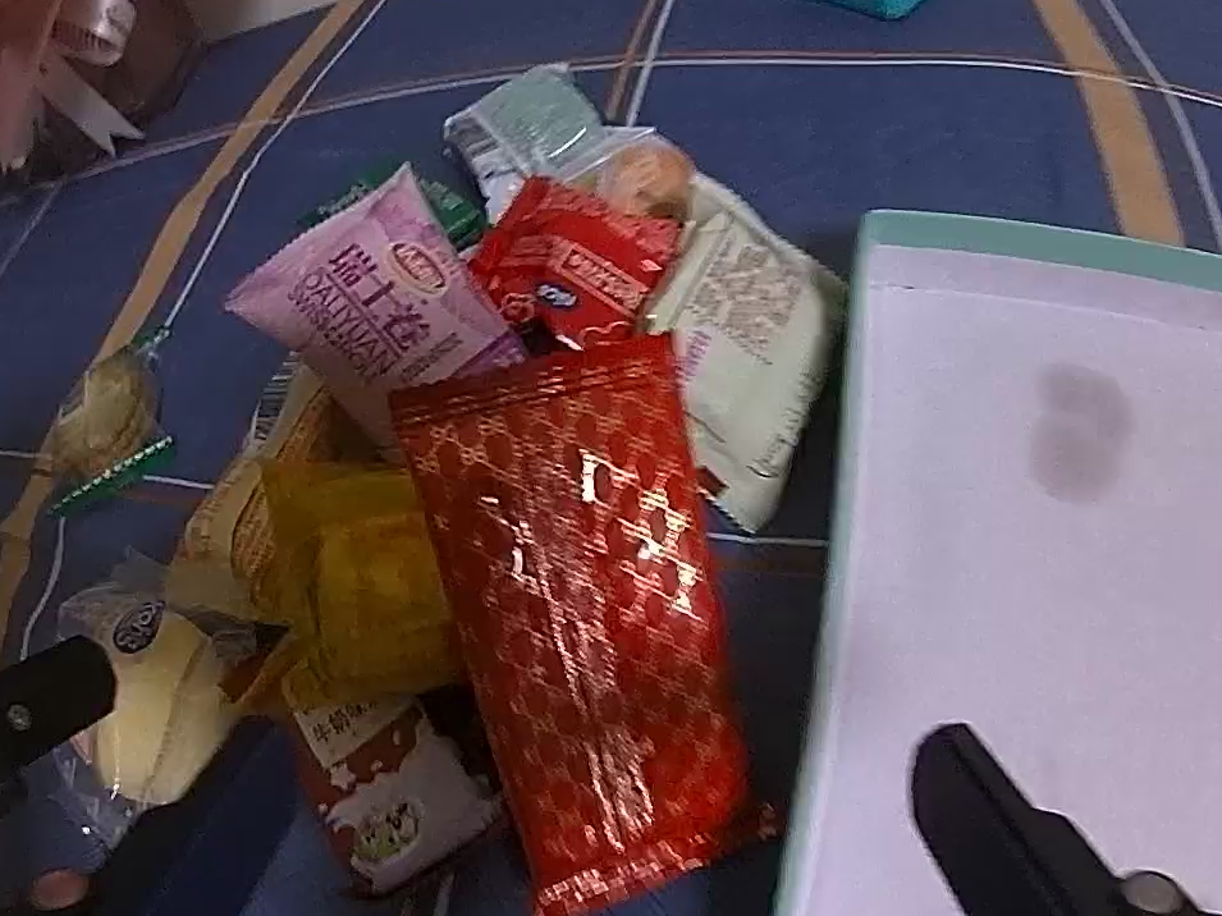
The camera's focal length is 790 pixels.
[INFO] the red packet at column 552, row 472 camera distance: 15 cm.
[INFO] the red packet at column 552, row 472 est. width: 5 cm.
